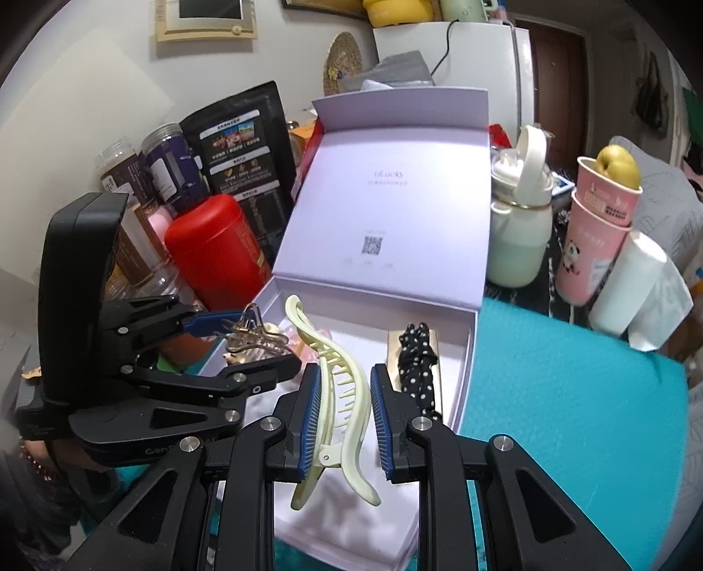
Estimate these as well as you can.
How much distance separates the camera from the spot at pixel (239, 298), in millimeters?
The spot at pixel (239, 298) sits 302 millimeters from the camera.
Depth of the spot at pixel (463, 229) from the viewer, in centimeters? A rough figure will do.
The spot at pixel (463, 229) appears at a camera distance of 23 centimeters.
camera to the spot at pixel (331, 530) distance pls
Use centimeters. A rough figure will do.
The camera sees the spot at pixel (331, 530) at a depth of 16 centimeters.
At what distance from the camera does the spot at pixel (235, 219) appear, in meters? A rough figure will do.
The spot at pixel (235, 219) appears at a camera distance of 0.27 meters.
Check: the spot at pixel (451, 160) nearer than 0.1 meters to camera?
no
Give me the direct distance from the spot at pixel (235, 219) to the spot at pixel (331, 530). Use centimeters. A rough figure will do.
The distance of the spot at pixel (235, 219) from the spot at pixel (331, 530) is about 31 centimeters.
